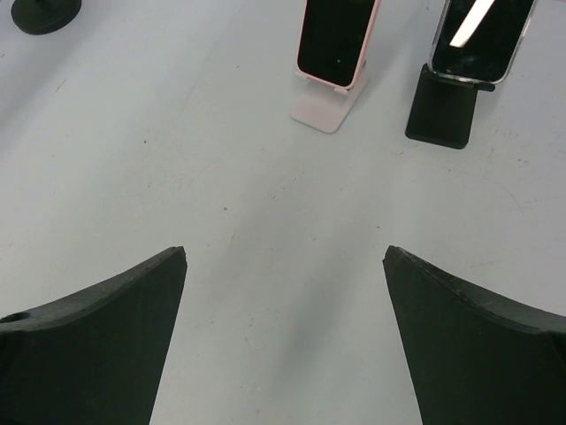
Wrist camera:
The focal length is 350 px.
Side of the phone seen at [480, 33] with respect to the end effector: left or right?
Right.
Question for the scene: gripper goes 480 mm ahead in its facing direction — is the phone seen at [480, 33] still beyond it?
No.
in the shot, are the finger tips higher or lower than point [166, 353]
Higher.
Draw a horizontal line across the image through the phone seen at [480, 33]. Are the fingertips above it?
No.
